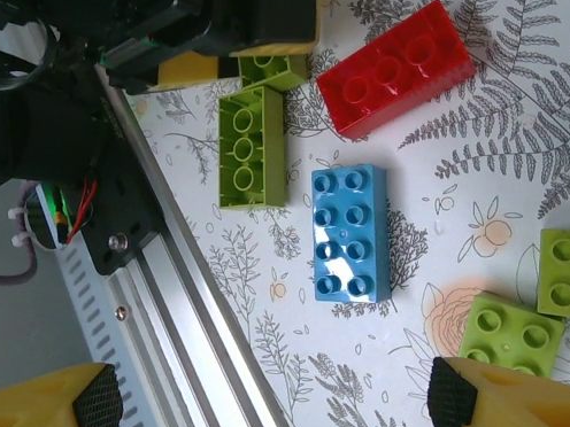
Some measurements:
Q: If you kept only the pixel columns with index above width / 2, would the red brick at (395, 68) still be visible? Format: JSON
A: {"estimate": "yes"}
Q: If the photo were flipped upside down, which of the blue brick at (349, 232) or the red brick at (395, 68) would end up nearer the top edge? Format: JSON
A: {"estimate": "the blue brick"}
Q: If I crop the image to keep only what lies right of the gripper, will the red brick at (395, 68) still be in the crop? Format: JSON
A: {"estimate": "yes"}
